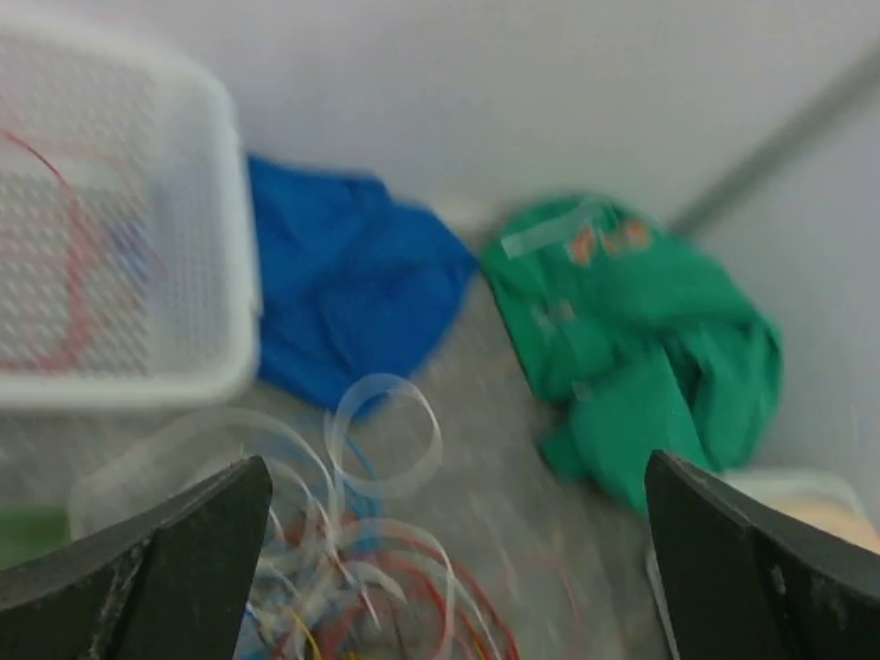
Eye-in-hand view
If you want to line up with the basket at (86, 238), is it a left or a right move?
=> My answer: left.
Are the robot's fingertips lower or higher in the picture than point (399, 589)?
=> The robot's fingertips are higher in the picture.
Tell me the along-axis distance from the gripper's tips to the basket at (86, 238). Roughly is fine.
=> Estimated 0.30 meters.
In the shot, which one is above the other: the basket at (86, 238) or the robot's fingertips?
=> In the shot, the basket at (86, 238) is above the robot's fingertips.
